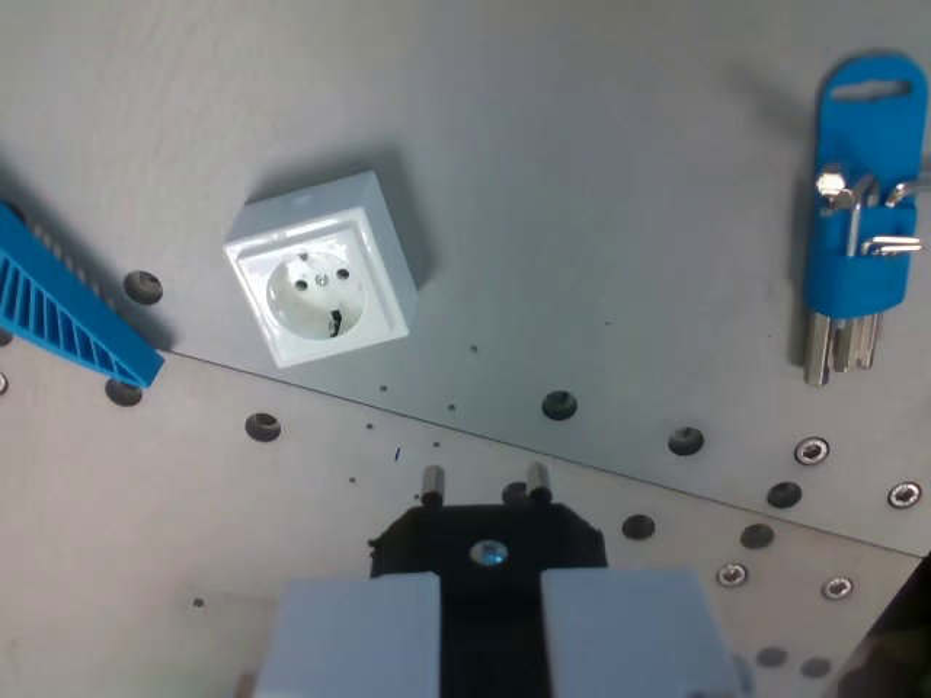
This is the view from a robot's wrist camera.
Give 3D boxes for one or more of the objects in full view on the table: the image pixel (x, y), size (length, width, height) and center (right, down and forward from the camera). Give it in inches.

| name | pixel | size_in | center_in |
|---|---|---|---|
| white power socket | [322, 271] | [2.5, 2.4, 2.0] | [-2.3, -1.5, 15.2] |

